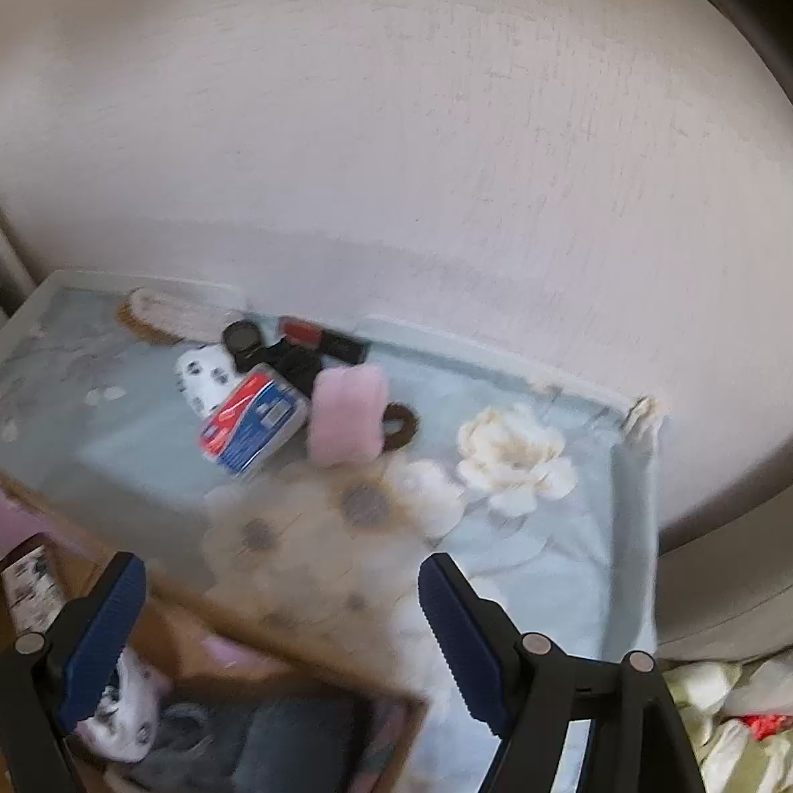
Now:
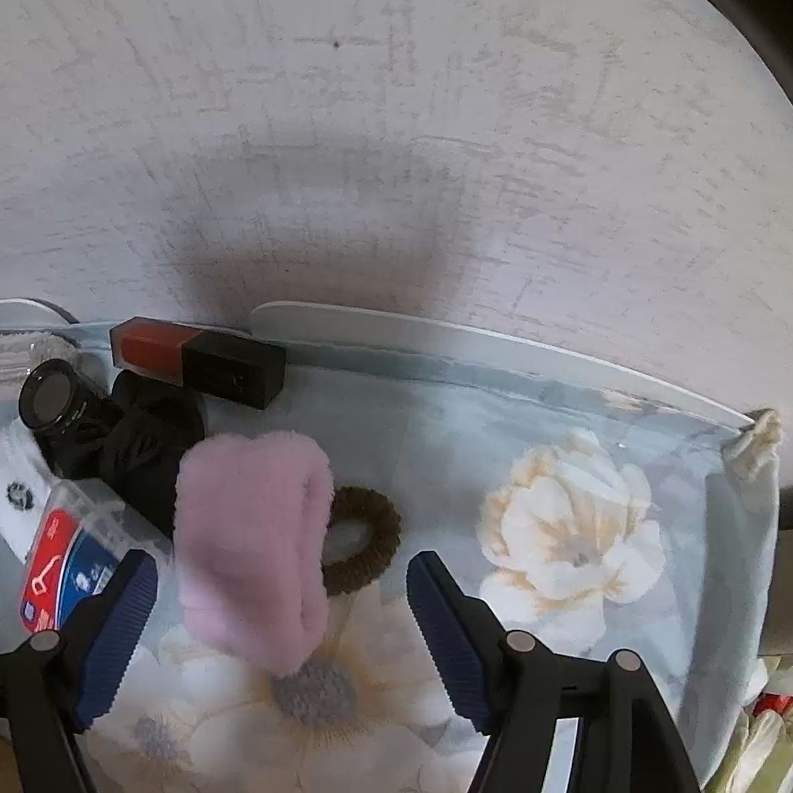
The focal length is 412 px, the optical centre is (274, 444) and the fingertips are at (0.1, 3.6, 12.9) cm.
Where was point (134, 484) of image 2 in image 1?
[290, 380]
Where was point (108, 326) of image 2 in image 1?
[273, 315]
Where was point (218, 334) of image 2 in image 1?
[337, 330]
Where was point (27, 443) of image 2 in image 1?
[226, 354]
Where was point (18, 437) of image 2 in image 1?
[220, 351]
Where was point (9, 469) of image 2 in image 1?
[215, 362]
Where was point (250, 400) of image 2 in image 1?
[351, 360]
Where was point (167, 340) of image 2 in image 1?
[312, 328]
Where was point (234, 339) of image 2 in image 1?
[346, 333]
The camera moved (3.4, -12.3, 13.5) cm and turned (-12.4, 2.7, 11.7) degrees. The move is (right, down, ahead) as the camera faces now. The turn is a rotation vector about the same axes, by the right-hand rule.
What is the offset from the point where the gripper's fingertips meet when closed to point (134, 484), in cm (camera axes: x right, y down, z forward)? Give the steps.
In image 1: (290, 380)
Lens distortion: small
With the camera's turn undone = (290, 380) rotated by (12.4, -2.7, -11.7) degrees = (247, 285)
Parallax in y = 285 - 484 = -199 px
Pixels from centre = 285 - 444 = -159 px
Depth = (focal length · move down - pixels from centre · move ahead) / parallax = (412 · (-12.3) - (-159) · 13.5) / (-199) = (-5067.6 - (-2146.5)) / (-199) = -2921.1 / (-199) = 14.7 cm
Right of the camera ≈ -5.2 cm
Down from the camera ≈ 1.5 cm
Offset = (right, down, depth) - fingertips = (-5.2, 1.5, 14.7) - (0.1, 3.6, 12.9) = (-5.3, -2.1, 1.8) cm
Between the fingers? no
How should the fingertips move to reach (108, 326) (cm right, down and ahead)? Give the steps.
In image 1: (273, 315)
Lens distortion: large, but it mostly cancels out here
With the camera's turn undone = (273, 315) rotated by (12.4, -2.7, -11.7) degrees = (214, 214)
Parallax in y = 214 - 326 = -112 px
Pixels from centre = 214 - 444 = -230 px
Depth = (focal length · move down - pixels from centre · move ahead) / parallax = (412 · (-12.3) - (-230) · 13.5) / (-112) = (-5067.6 - (-3105)) / (-112) = -1962.6 / (-112) = 17.5 cm
Right of the camera ≈ -7.8 cm
Down from the camera ≈ -5.5 cm
Offset = (right, down, depth) - fingertips = (-7.8, -5.5, 17.5) - (0.1, 3.6, 12.9) = (-7.9, -9.1, 4.6) cm
Between the fingers? no
